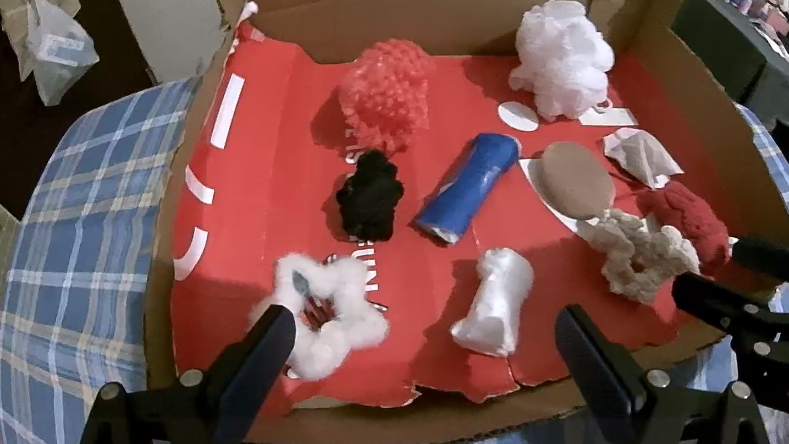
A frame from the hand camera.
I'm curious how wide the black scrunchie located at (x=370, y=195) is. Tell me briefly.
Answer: About 30 mm, judging by the image.
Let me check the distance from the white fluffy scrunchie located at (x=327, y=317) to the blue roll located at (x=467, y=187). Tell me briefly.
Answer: About 97 mm apart.
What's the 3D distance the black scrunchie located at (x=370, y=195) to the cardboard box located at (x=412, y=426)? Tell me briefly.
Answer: About 106 mm, straight-line.
